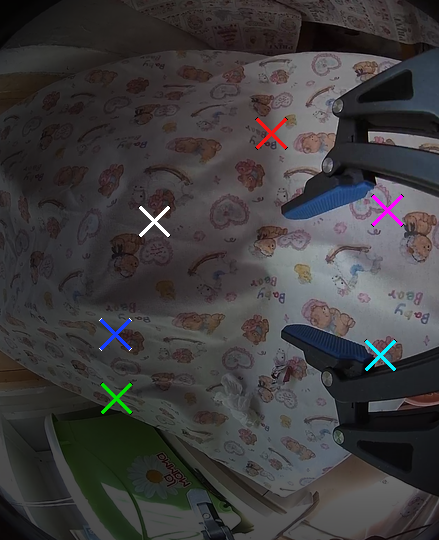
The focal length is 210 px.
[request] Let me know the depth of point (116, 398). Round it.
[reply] ~0.28m
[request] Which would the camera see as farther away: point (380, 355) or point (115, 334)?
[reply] point (115, 334)
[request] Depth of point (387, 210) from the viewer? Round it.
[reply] ~0.12m
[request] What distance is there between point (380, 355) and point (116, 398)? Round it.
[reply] ~0.37m
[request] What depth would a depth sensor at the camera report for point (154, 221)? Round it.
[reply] ~0.17m
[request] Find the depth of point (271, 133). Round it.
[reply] ~0.19m
